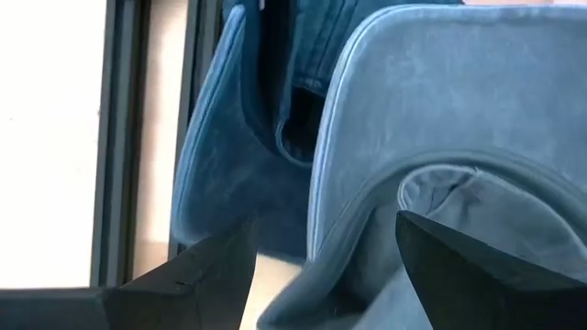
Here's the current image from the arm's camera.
What's the distance from my viewpoint to the black frame rail located at <125, 123>? Say it as you would aloud. Answer: nine inches
What lateral correction lines the TCP up with the black frame rail located at <125, 123>? Say it as you would aloud. Answer: five inches left
